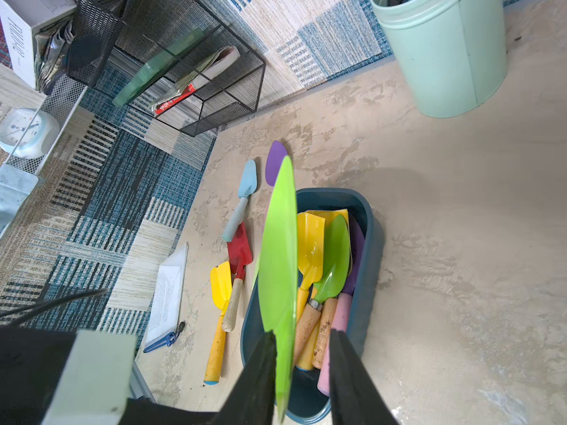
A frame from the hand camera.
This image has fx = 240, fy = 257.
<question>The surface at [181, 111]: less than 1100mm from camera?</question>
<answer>Yep.</answer>
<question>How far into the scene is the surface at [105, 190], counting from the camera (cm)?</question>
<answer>Roughly 72.9cm.</answer>
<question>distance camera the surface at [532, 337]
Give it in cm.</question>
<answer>The surface at [532, 337] sits about 19.3cm away.</answer>
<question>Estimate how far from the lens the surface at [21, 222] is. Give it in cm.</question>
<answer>62.6cm from the camera.</answer>
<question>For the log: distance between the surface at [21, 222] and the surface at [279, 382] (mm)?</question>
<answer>Straight line: 831mm.</answer>
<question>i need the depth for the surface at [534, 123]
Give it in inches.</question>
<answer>9.4in, roughly.</answer>
